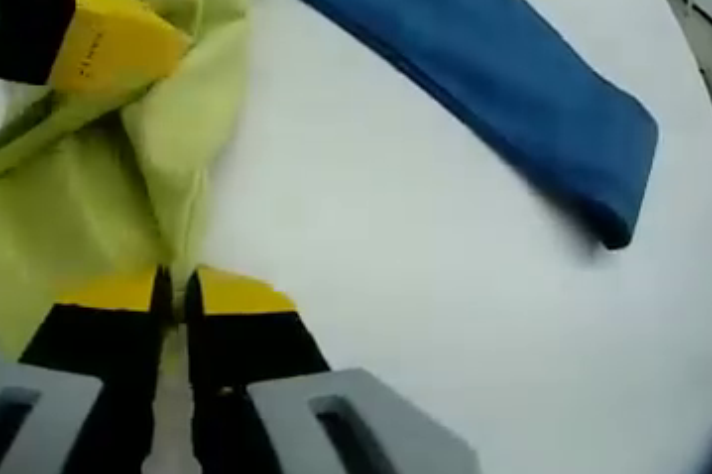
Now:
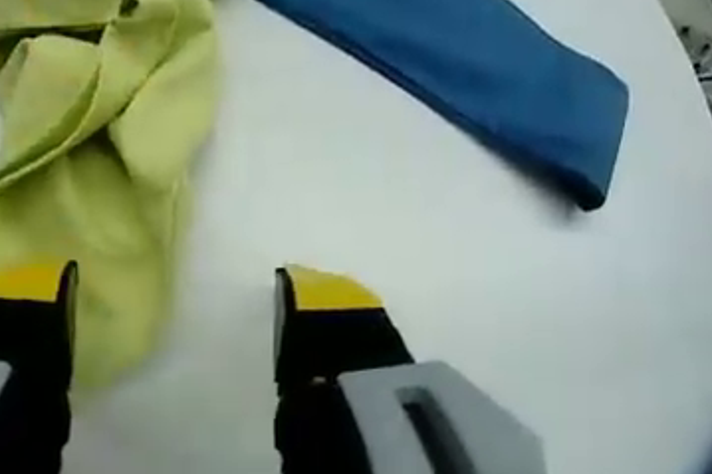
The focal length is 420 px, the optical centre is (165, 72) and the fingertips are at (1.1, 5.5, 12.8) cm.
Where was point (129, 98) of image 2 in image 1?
[149, 84]
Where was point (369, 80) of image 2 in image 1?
[402, 86]
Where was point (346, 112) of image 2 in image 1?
[377, 119]
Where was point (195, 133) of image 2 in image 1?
[218, 129]
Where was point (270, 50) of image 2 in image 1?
[303, 46]
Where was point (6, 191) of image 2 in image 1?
[3, 175]
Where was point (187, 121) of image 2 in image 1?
[211, 115]
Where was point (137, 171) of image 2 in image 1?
[152, 165]
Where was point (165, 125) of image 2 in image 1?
[186, 118]
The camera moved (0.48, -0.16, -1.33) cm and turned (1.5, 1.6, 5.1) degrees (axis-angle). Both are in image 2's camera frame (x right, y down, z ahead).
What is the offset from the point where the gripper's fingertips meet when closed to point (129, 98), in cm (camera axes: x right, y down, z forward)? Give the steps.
Match in image 1: (149, 84)
Lens distortion: small
With the camera's turn undone = (149, 84) rotated by (-1.5, -1.6, -5.1) degrees = (139, 97)
Disparity in x = 139 − 129 = 10 px
Pixels from centre = 139 − 165 = -26 px
Depth = (focal length × move right − pixels from centre × move ahead) ÷ disparity = (420 × 0.48 − (-26) × (-1.33)) ÷ 10 = (201.6 − 34.58) ÷ 10 = 167.02 ÷ 10 = 16.7 cm
Right of the camera = (x − centre x) × depth ÷ focal length = (129 − 165) × 16.7 ÷ 420 = -1.4 cm
Down from the camera = (y − centre y) × depth ÷ focal length = (98 − 72) × 16.7 ÷ 420 = 1.0 cm
From the fingertips = (right, down, depth) − fingertips = (-1.4, 1.0, 16.7) − (1.1, 5.5, 12.8) = (-2.5, -4.5, 3.9) cm
Would the fingertips close on that exact spot? no
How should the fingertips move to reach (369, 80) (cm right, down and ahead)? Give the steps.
Match in image 1: (402, 86)
Lens distortion: too large to triangulate
Depth ≈ 17.3 cm
Right of the camera ≈ 9.2 cm
Down from the camera ≈ 0.3 cm
From the fingertips = (right, down, depth) − fingertips = (9.2, 0.3, 17.3) − (1.1, 5.5, 12.8) = (8.1, -5.2, 4.5) cm
Would the fingertips close on that exact spot? no
